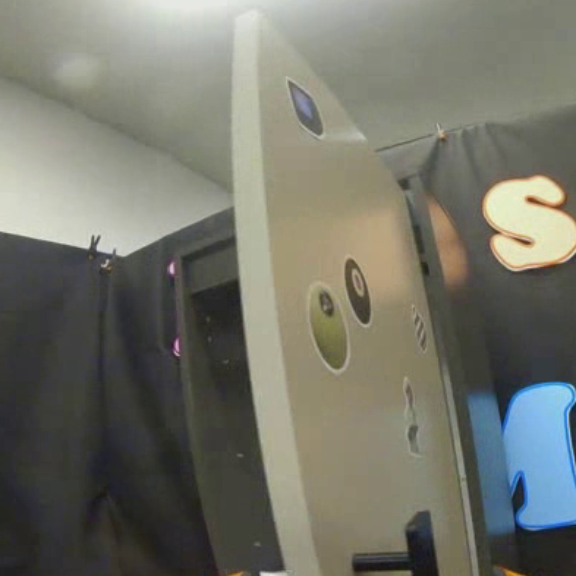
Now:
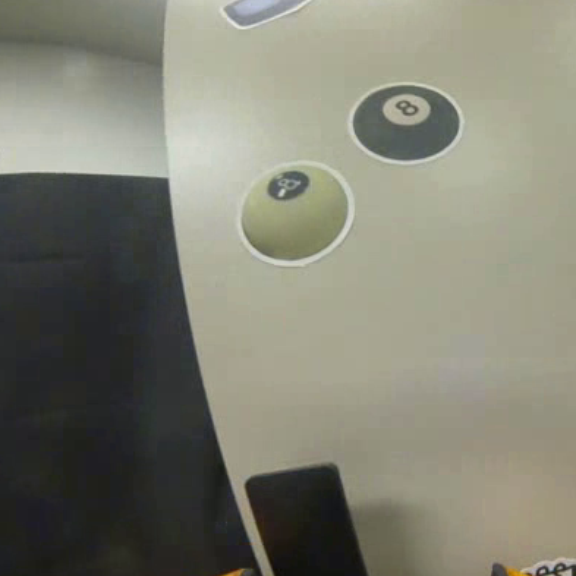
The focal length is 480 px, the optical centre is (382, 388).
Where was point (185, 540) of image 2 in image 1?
[67, 551]
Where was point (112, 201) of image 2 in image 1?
[32, 265]
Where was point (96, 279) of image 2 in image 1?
[13, 332]
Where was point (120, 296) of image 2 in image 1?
[30, 350]
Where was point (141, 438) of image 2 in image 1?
[37, 470]
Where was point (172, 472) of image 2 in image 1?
[58, 500]
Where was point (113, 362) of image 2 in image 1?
[20, 405]
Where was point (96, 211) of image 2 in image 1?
[19, 271]
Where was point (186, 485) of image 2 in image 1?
[69, 512]
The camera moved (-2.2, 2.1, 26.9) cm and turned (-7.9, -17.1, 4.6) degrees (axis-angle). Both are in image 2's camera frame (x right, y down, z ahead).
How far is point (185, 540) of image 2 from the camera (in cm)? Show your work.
Match in image 1: (67, 551)
Lens distortion: too large to triangulate
Estimated depth ≈ 81.8 cm
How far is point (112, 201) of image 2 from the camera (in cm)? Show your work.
Match in image 1: (32, 265)
Lens distortion: too large to triangulate
Estimated depth ≈ 88.4 cm
